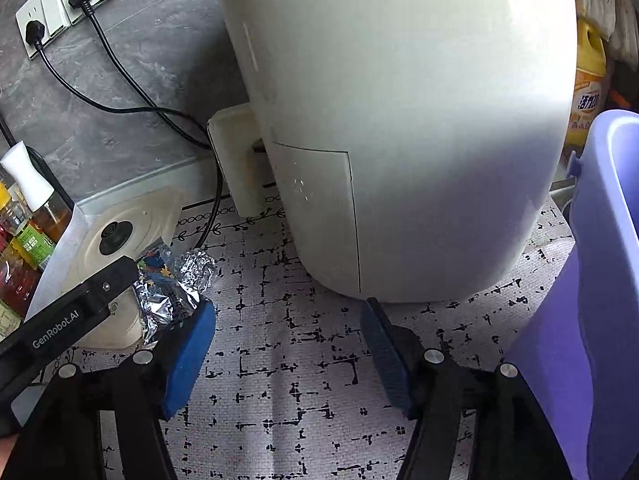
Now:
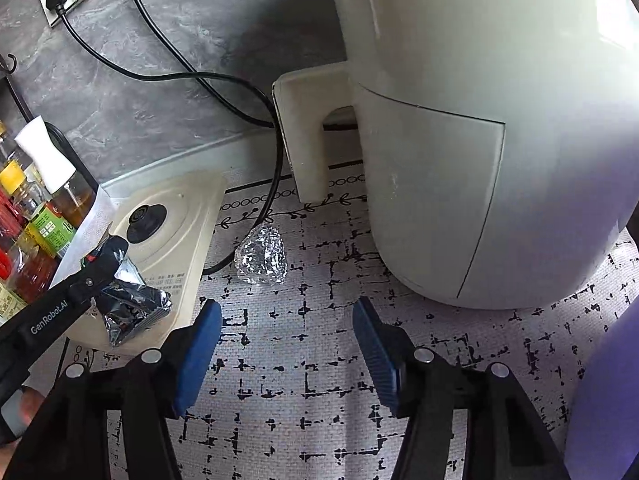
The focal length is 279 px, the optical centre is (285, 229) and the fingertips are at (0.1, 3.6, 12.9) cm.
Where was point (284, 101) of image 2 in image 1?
[217, 136]
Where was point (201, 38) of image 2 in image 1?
[158, 74]
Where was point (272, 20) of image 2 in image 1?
[215, 57]
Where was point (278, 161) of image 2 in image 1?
[218, 184]
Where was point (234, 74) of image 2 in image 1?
[184, 109]
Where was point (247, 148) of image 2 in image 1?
[199, 171]
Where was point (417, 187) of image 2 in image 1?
[303, 205]
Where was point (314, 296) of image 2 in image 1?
[248, 295]
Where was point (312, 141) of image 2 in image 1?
[243, 167]
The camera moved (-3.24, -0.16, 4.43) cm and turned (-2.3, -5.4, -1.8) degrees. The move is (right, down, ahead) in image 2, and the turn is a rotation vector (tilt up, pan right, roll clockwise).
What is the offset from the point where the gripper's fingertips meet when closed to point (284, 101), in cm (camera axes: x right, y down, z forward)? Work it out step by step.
Same point in image 1: (217, 136)
Lens distortion: too large to triangulate
Estimated depth: about 17.0 cm
Right of the camera: about -0.1 cm
Down from the camera: about -8.5 cm
From the fingertips = (right, down, depth) - fingertips = (-0.1, -8.5, 17.0) - (0.1, 3.6, 12.9) = (-0.2, -12.1, 4.1) cm
Is that point where the fingertips would close? no
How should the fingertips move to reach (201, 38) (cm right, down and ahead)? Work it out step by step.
Same point in image 1: (158, 74)
Lens distortion: too large to triangulate
Estimated depth: about 22.7 cm
Right of the camera: about -8.5 cm
Down from the camera: about -19.6 cm
From the fingertips = (right, down, depth) - fingertips = (-8.5, -19.6, 22.7) - (0.1, 3.6, 12.9) = (-8.6, -23.2, 9.8) cm
Is that point where the fingertips would close? no
